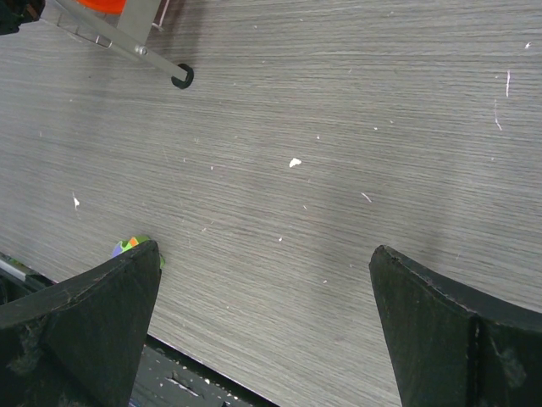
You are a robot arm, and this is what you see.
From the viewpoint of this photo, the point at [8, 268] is 47.4 cm away.
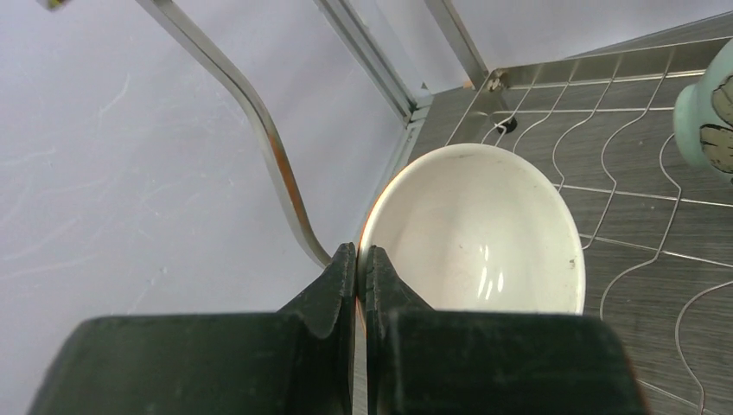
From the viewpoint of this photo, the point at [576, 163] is 36.3 cm away.
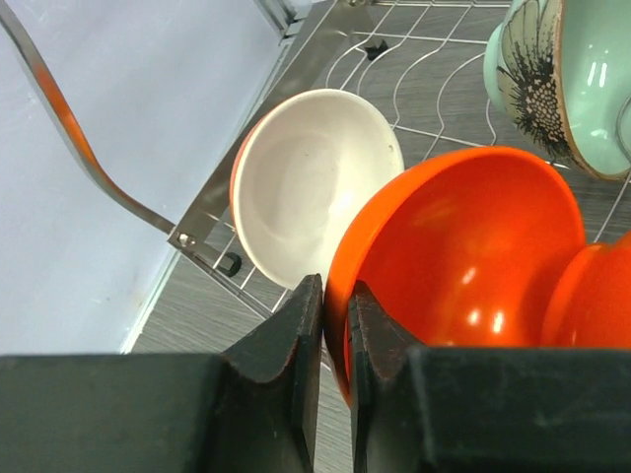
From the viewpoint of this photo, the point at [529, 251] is 16.5 cm away.
